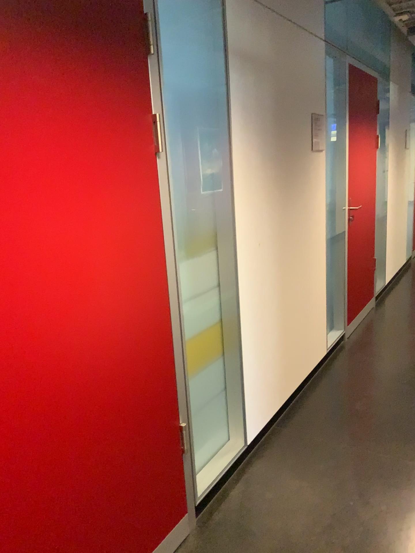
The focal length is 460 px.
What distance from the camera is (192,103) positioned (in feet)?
6.17

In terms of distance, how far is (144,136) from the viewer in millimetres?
1488

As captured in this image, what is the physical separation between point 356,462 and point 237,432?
0.59 meters

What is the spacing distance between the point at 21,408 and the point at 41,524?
1.14ft

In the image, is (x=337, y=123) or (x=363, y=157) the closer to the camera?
(x=337, y=123)

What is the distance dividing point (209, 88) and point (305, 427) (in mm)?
1823

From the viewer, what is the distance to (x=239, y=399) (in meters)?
2.24

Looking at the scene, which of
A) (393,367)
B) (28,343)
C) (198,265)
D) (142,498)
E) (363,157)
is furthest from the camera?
(363,157)

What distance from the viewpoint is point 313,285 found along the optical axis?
305 cm

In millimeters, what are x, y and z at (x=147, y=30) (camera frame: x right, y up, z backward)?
(-188, 759, -1452)

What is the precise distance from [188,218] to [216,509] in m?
1.26

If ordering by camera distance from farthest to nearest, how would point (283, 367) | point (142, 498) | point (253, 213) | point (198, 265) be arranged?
point (283, 367)
point (253, 213)
point (198, 265)
point (142, 498)

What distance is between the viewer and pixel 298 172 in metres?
2.69

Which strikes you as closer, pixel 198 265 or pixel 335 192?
pixel 198 265

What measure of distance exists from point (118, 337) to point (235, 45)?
1.34 metres

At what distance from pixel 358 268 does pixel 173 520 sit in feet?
9.36

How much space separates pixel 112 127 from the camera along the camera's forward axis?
137 cm

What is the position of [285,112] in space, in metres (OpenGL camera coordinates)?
(0.42, 0.84, -2.45)

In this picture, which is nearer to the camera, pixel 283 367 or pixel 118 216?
pixel 118 216

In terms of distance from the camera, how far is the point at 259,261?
227cm

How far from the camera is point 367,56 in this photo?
12.2 ft

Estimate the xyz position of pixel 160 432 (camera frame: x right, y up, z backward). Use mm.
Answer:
(-171, -593, -1684)

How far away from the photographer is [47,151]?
1.17 metres
